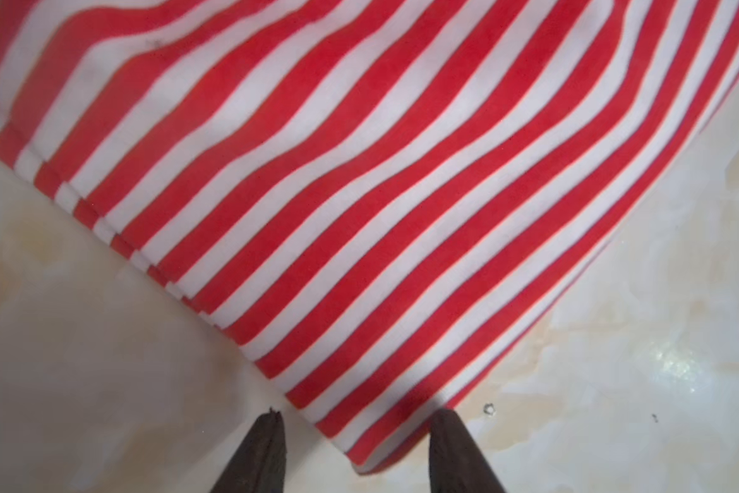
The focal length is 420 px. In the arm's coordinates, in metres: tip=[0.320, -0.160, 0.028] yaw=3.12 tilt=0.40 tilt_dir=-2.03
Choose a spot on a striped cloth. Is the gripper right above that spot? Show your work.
Striped cloth: at (352, 71)
Spot straight below the gripper: (341, 418)
Gap right in the image ≈ 0.000 m
Gap up in the image ≈ 0.077 m
Image right, in the arm's axes = (cos(yaw), sin(yaw)) = (cos(3.12), sin(3.12)) = (-1.000, 0.022)
Image up, in the arm's axes = (-sin(yaw), cos(yaw)) = (-0.022, -1.000)
Move = gap right · image right + gap up · image up = 0.000 · (-1.000, 0.022) + 0.077 · (-0.022, -1.000) = (-0.002, -0.077) m
Target = tip + move = (0.320, -0.160) + (-0.002, -0.077) = (0.318, -0.237) m
Distance to move = √((-0.002)² + (-0.077)²) = 0.077 m
Lined up (within 0.02 m)? 0.077 ≥ 0.02, so no
